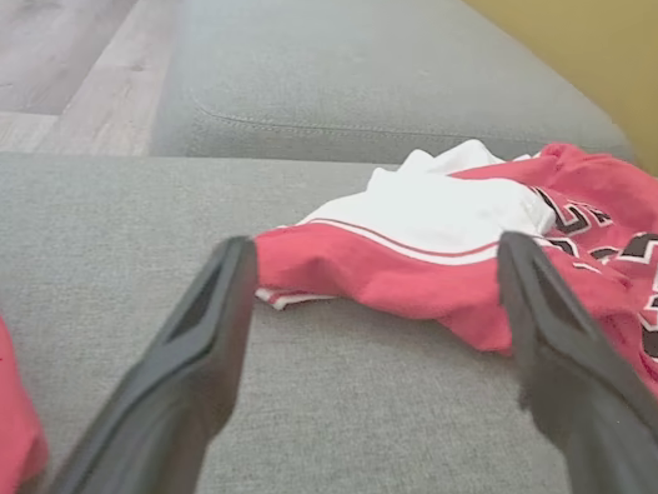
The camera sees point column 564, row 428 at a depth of 0.078 metres.
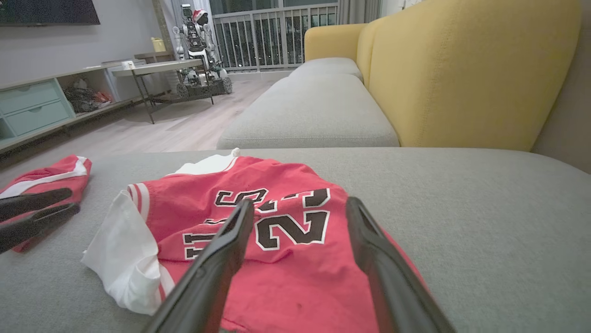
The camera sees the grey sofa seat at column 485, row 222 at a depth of 0.259 metres.
